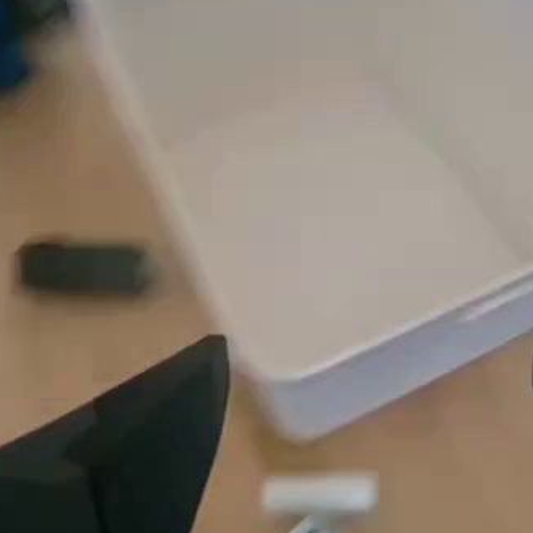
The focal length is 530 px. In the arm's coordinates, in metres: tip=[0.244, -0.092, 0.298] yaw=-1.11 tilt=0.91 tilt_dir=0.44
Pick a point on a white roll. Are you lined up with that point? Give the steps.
White roll: at (314, 493)
Spot straight below the gripper: (328, 525)
Error right in the picture: about -0.011 m
Error up in the picture: about 0.019 m
Picture right, in the arm's axes = (cos(yaw), sin(yaw)) = (cos(-1.11), sin(-1.11)) = (0.445, -0.896)
Picture up, in the arm's axes = (-sin(yaw), cos(yaw)) = (0.896, 0.445)
Move = error right * picture right + error up * picture up = -0.011 * (0.445, -0.896) + 0.019 * (0.896, 0.445) = (0.012, 0.018) m
Goal = tip + move = (0.244, -0.092) + (0.012, 0.018) = (0.256, -0.074) m
Length of the move = sqrt(0.012^2 + 0.018^2) = 0.022 m
Lined up (within 0.02 m)? 0.022 >= 0.02, so no
